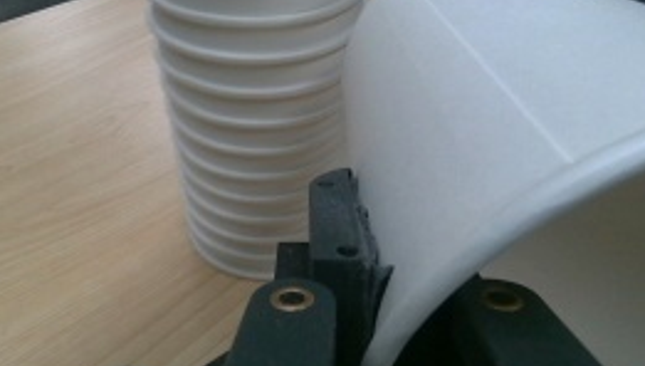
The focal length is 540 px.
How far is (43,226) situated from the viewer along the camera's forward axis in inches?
11.19

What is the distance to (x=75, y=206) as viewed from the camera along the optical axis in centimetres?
29.6

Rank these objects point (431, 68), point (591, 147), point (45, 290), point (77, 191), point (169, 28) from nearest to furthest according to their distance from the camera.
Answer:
1. point (591, 147)
2. point (431, 68)
3. point (169, 28)
4. point (45, 290)
5. point (77, 191)

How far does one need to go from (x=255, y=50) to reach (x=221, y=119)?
0.033 metres

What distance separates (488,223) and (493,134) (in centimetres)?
1.5

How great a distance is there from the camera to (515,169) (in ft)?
0.221

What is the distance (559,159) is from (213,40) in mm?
142

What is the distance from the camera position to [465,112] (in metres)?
0.082

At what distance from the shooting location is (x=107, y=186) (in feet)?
1.014

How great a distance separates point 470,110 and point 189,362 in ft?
0.634

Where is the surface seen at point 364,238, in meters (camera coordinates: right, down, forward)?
(0.007, 0.009, 0.087)

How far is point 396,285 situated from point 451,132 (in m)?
0.025

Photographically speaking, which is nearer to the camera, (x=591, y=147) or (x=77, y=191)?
(x=591, y=147)

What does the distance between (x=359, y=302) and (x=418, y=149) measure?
2.6 centimetres

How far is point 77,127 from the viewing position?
34.8cm

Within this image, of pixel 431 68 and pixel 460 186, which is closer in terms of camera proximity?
pixel 460 186

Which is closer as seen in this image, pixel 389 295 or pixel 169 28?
pixel 389 295

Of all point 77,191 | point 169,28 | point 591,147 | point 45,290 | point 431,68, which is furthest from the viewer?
point 77,191

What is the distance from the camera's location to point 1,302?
9.76 inches

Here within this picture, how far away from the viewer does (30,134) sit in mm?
341

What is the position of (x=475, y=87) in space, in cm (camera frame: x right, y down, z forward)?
(2.4, -1.5, 8.4)

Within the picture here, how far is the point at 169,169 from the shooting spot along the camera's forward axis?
0.323 metres

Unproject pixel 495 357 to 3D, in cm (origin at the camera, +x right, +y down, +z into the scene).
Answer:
(2.0, 2.0, 6.2)
